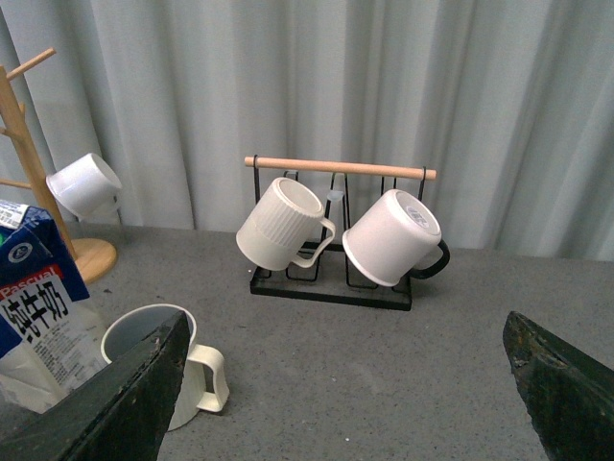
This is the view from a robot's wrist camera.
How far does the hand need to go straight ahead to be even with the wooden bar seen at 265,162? 414 millimeters
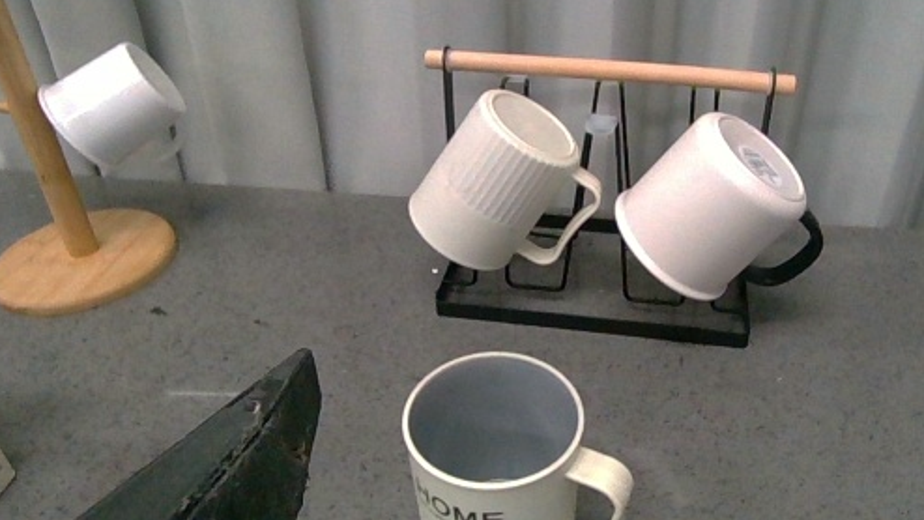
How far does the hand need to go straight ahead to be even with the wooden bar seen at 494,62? 414 millimeters
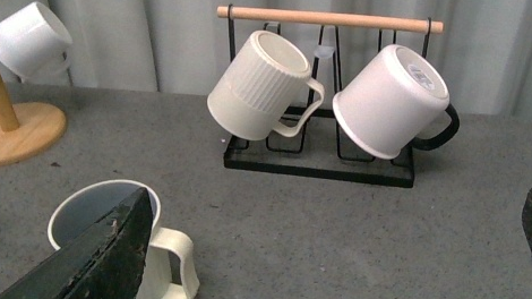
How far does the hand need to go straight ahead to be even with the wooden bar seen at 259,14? 412 millimeters
